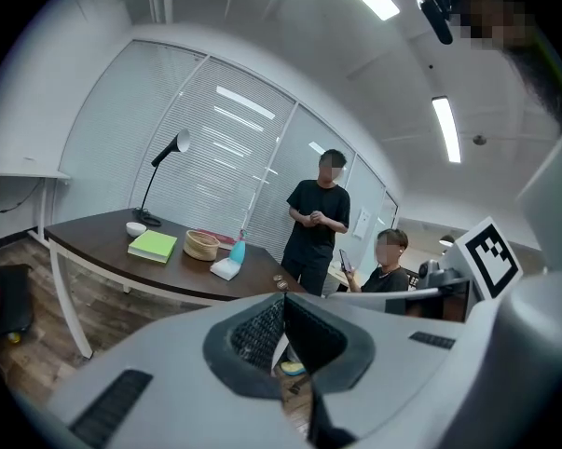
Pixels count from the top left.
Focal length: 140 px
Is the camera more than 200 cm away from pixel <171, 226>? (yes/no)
no
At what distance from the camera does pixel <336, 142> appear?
Depth: 162.9 cm.
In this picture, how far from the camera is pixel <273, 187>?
Depth: 138.7 cm.
